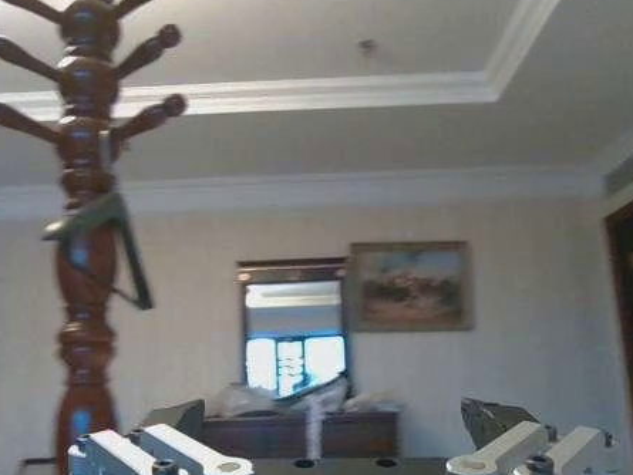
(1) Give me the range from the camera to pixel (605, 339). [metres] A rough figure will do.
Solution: About 3.71 m.
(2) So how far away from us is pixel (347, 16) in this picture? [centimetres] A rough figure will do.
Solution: I'd estimate 257 cm.
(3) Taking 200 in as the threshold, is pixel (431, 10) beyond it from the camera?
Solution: no
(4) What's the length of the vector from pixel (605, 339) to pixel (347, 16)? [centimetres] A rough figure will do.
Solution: I'd say 269 cm.
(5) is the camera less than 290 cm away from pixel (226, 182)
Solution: no
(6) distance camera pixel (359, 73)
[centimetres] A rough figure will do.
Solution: Around 301 cm.
